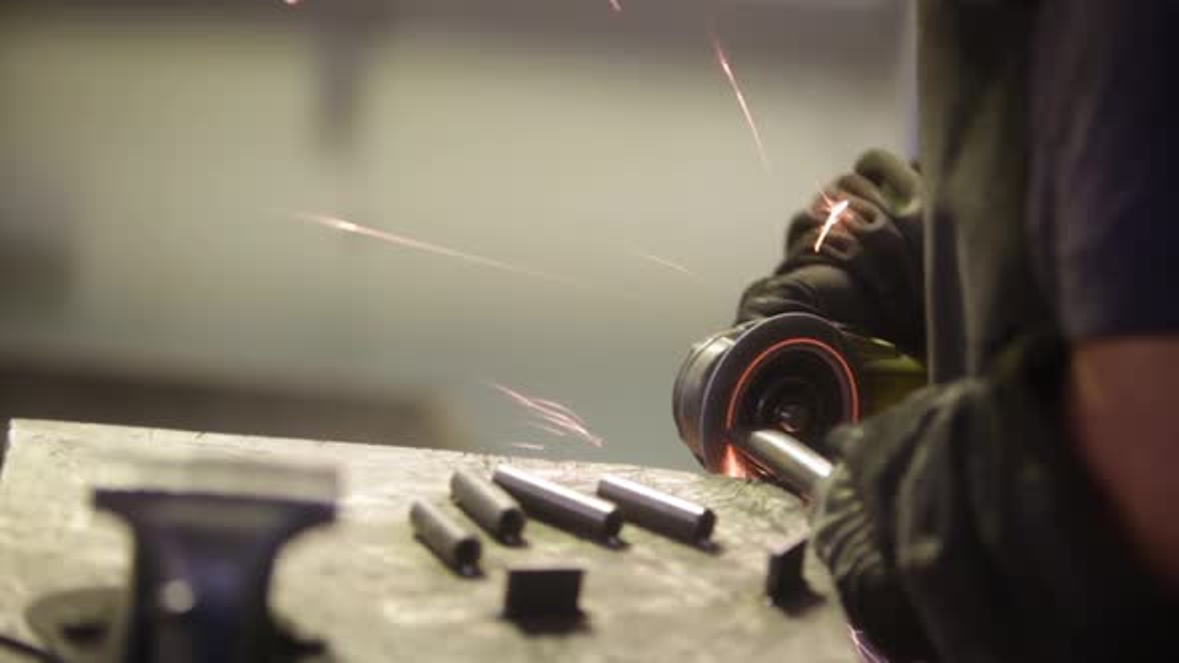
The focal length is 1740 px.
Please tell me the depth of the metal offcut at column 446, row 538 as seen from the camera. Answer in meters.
~0.911 m
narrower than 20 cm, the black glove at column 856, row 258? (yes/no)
Yes
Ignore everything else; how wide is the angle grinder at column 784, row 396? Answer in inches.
~4.5 in
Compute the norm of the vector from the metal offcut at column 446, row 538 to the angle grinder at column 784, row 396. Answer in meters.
~0.295 m
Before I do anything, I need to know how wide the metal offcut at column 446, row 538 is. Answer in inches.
~0.8 in
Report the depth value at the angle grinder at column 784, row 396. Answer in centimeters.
~111.7 cm
